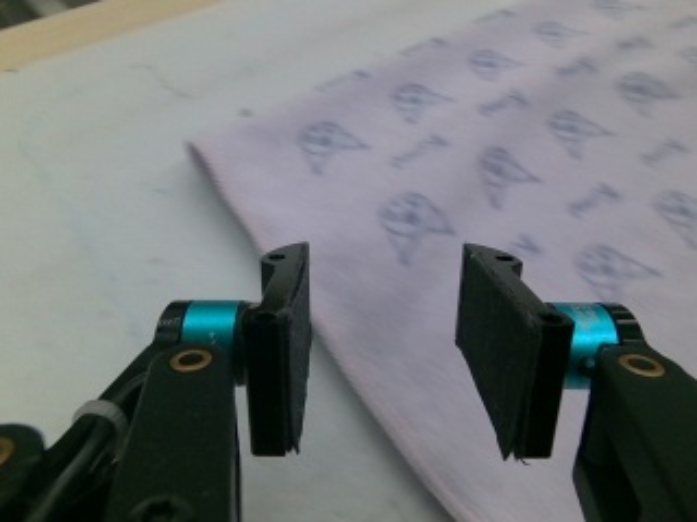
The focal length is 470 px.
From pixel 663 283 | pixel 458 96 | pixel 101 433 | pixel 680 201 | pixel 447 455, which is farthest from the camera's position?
pixel 458 96

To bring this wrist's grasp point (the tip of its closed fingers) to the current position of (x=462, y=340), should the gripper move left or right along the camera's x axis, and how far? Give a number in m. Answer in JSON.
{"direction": "right", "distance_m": 0.019}

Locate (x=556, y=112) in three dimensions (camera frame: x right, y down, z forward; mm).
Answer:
(105, -76, 241)

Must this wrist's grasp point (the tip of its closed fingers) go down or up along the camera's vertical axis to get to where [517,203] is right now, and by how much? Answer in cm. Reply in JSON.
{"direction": "up", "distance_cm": 3.3}

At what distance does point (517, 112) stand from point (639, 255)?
0.092 m

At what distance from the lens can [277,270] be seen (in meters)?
0.092

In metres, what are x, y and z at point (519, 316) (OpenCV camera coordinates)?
(0.028, 0.009, 0.078)

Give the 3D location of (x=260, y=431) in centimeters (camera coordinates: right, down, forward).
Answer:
(-1.5, 2.8, 7.7)

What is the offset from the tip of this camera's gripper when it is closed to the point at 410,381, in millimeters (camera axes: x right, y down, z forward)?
(13, 33, 47)

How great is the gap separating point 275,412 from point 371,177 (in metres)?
0.147

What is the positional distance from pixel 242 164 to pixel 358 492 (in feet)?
0.458

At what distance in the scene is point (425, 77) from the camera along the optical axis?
0.249 metres

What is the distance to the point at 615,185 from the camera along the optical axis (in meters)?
0.215

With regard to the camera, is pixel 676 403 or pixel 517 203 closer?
pixel 676 403

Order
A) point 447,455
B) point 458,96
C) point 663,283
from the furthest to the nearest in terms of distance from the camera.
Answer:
point 458,96 → point 663,283 → point 447,455

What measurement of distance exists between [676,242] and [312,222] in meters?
0.153

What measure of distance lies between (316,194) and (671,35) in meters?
0.252

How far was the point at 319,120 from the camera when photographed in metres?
0.226

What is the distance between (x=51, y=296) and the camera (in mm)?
168

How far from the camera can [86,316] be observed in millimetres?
165

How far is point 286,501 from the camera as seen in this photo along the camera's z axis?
0.138 meters

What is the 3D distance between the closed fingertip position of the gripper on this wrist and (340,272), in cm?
6.8

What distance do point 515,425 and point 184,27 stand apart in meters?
0.269

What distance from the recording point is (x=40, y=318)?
163 mm

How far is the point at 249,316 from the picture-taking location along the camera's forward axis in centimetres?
7.6

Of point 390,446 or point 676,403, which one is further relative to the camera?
point 390,446
